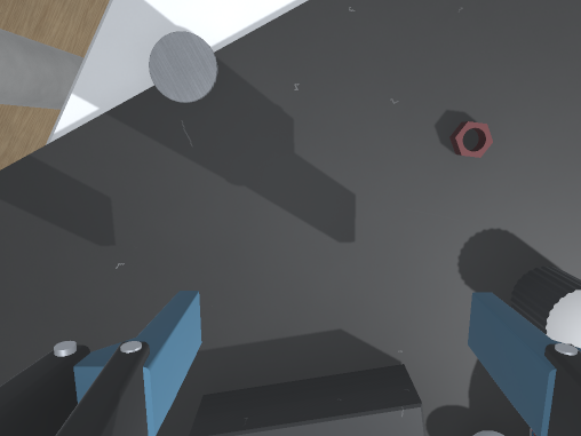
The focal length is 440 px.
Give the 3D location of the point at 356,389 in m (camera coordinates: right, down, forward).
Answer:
(0.027, 0.070, 0.177)

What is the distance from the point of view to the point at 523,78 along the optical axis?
167mm

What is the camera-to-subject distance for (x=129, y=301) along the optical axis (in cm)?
18.6

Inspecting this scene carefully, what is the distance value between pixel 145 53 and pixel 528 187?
0.160 metres

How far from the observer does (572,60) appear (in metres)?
0.165

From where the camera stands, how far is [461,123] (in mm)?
169

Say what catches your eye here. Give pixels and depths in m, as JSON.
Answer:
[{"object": "cap", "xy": [566, 308], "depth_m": 0.156}, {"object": "coin", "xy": [183, 66], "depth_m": 0.166}, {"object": "nut", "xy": [482, 141], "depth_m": 0.168}]

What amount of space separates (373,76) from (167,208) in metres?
0.097

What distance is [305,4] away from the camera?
16.3 cm

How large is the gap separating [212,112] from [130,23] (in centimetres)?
4.4

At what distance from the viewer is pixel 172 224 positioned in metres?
0.180

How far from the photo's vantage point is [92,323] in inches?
7.41

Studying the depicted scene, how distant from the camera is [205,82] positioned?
16.7 cm

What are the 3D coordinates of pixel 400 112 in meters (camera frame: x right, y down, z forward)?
(0.043, -0.041, 0.170)

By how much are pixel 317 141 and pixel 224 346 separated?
96 millimetres
